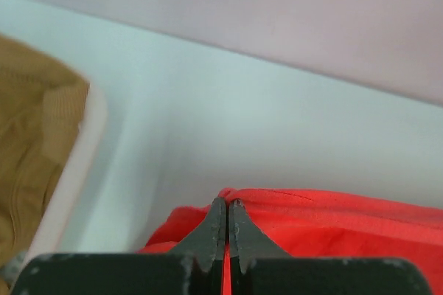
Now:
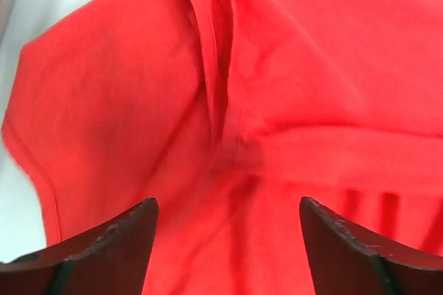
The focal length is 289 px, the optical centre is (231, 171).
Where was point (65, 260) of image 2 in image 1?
on the gripper
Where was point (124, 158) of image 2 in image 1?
out of view
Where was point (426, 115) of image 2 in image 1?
out of view
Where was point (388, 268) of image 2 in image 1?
on the gripper
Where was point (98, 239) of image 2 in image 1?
on the gripper
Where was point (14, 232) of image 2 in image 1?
out of view
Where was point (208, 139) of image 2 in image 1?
out of view
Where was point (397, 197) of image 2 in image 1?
out of view
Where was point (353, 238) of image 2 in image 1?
on the gripper
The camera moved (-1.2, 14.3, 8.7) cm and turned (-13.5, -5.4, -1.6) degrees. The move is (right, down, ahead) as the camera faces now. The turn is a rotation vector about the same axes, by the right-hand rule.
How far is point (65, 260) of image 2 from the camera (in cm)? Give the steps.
Same point in image 1: it moves with the camera, so can't triangulate
Depth by eye ≈ 7.2 cm
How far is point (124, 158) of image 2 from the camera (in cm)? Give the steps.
Same point in image 1: out of view, so can't triangulate
Depth by eye ≈ 17.9 cm
